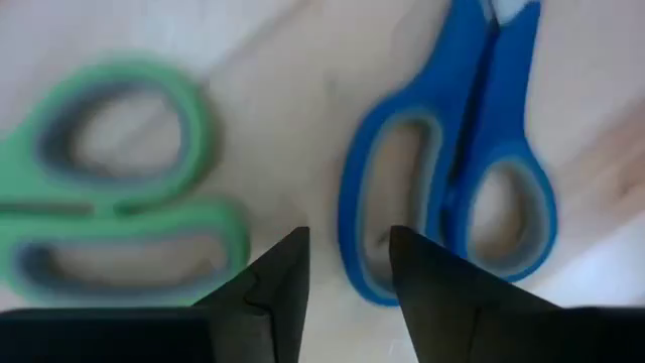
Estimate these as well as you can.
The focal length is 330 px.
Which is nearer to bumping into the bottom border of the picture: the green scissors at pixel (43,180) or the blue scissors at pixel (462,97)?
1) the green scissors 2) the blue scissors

1) the green scissors

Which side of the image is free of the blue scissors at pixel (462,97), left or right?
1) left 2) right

1) left

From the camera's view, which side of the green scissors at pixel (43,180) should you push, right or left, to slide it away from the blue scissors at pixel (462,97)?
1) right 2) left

1) right

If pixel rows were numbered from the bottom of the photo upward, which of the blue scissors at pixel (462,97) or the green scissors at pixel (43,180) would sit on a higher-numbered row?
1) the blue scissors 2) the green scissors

1) the blue scissors

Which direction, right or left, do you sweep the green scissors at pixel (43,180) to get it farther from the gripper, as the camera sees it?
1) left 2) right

1) left

